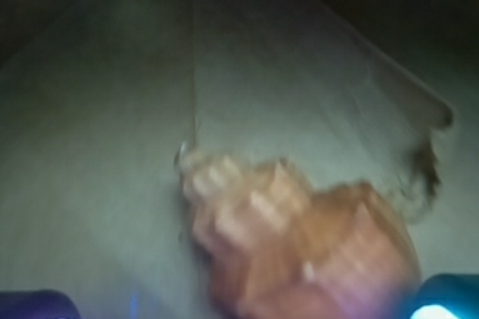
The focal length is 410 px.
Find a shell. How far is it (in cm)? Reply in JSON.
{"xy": [314, 268], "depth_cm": 6.2}
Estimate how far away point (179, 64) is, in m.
0.10
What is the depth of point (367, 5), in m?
0.10
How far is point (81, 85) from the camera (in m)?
0.10
